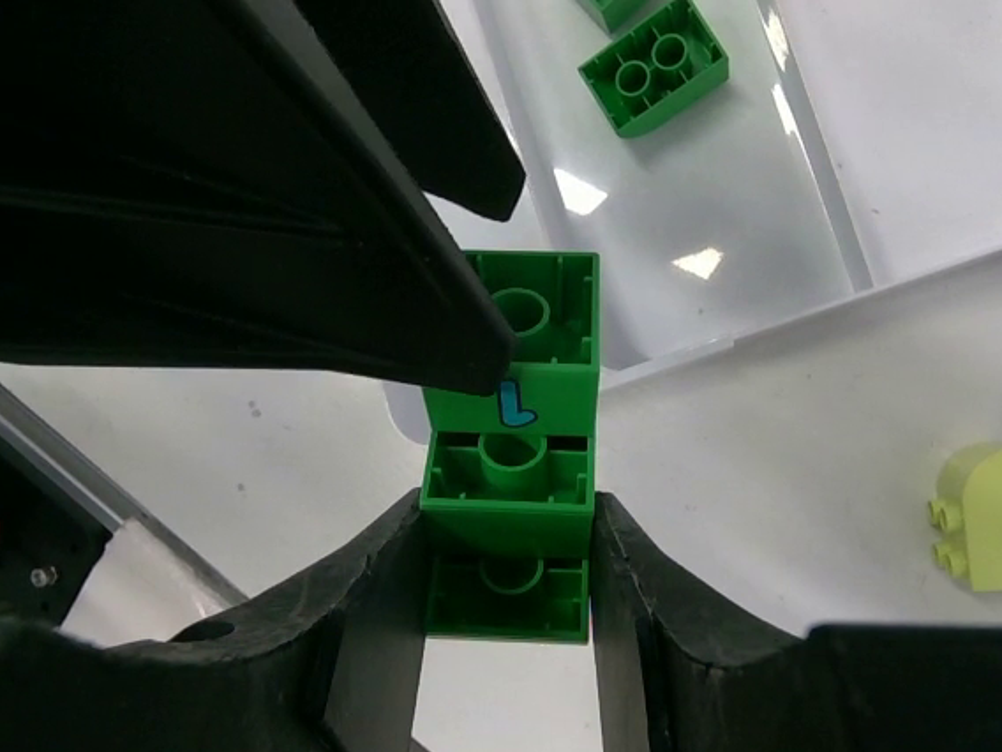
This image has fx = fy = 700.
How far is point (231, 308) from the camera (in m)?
0.10
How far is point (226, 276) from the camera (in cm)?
9.4
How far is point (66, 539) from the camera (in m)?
0.37
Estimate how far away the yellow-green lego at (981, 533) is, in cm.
24.1
